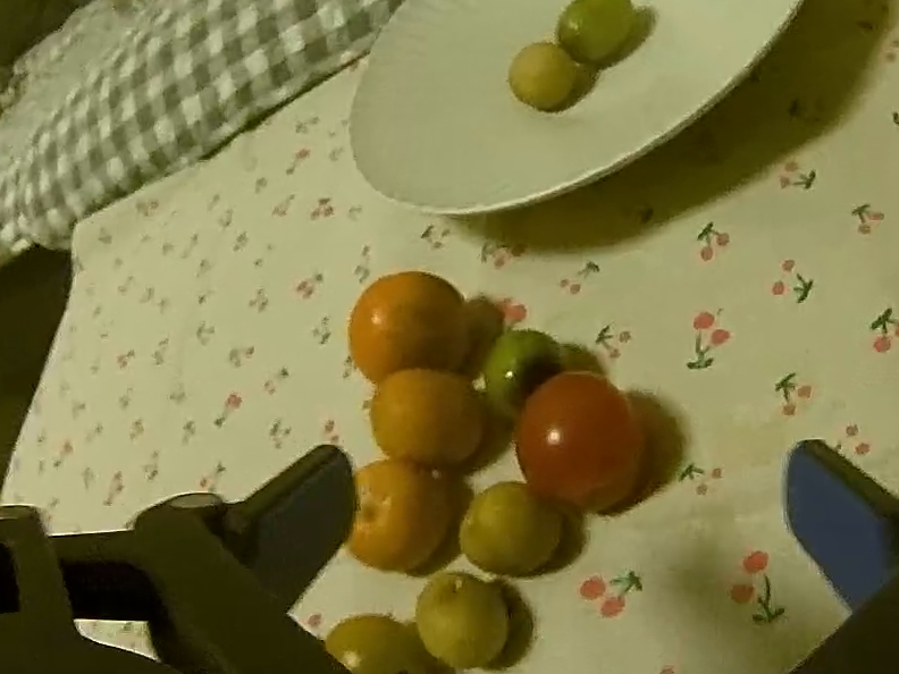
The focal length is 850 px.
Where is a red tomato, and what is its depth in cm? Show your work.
Pixel: (581, 439)
Endpoints: (518, 415), (647, 467)
Size in pixels = √((647 - 518)² + (467 - 415)²) = 139 px
Actual size ≈ 3.6 cm
Distance from the camera = focal length · actual size / size in pixels = 850 · 3.6 / 139 = 22.0 cm
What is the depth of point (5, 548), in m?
0.07
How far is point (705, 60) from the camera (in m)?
0.30
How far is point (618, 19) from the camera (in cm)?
32.9
